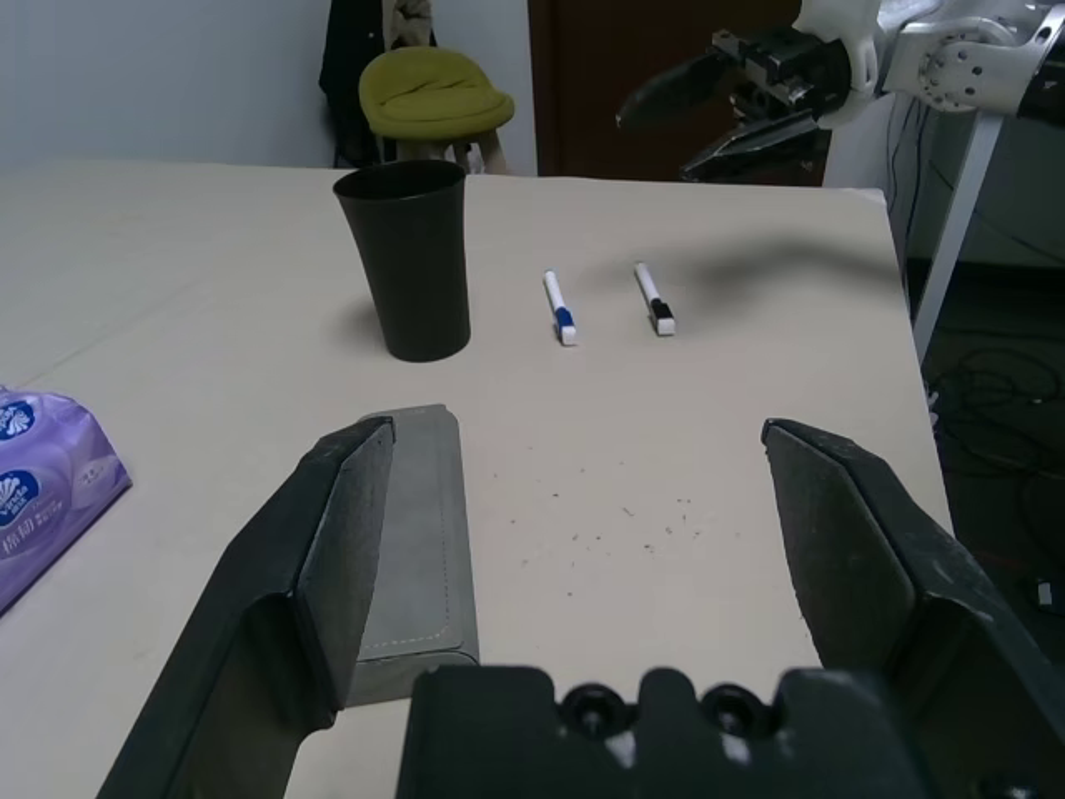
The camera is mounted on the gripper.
Need the closer of the case at <415, 531> and the cup at <405, 260> to the camera. Answer in a sentence.
Answer:
Checking the case at <415, 531> against the cup at <405, 260>, the one with less depth is the case.
Could a parallel gripper set to 0.04 m close around the cup at <405, 260>?
Answer:
Nope
Tell me the actual length of the cup at <405, 260>. Roughly is fine. Answer in a sentence.
Answer:
Measured end to end, the cup at <405, 260> is approximately 0.13 m.
